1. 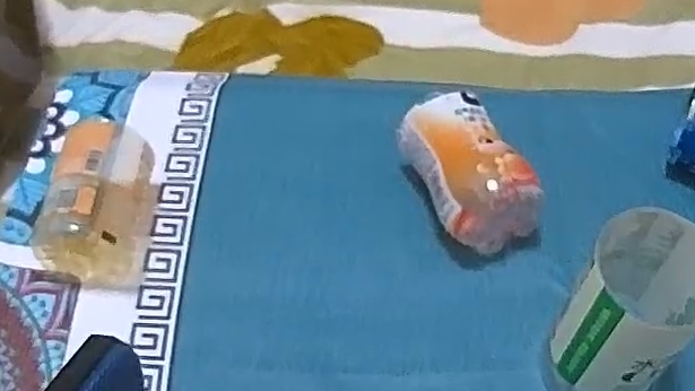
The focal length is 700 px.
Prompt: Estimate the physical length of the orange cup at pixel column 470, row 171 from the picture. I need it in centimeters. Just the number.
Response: 9.9

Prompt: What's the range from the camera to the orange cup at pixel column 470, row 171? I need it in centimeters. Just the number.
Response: 38.2

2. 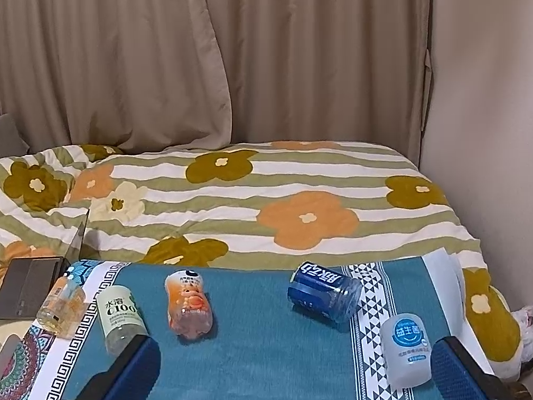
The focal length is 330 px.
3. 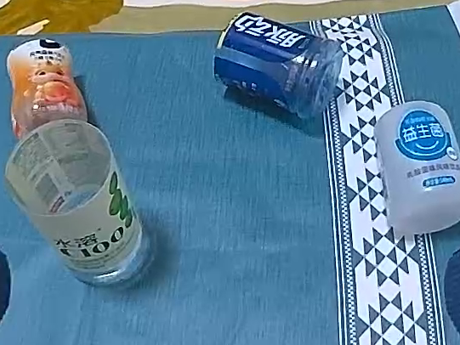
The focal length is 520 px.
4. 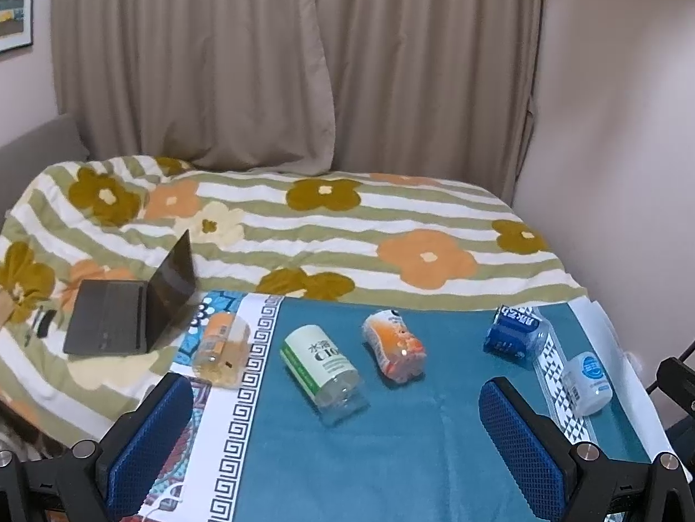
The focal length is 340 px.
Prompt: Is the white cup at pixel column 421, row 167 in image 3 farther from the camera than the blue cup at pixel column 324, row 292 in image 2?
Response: no

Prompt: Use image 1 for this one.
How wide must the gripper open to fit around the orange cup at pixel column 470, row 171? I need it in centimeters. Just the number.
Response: 5.5

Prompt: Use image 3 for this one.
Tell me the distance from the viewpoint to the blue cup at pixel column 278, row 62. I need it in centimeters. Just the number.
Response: 38.3

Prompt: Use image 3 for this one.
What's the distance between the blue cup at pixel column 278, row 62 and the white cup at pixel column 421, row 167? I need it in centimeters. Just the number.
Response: 13.1

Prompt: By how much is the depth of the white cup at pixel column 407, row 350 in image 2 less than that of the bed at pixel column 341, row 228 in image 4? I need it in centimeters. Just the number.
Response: 71.4

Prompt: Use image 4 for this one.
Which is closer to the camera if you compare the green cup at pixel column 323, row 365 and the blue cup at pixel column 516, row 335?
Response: green cup

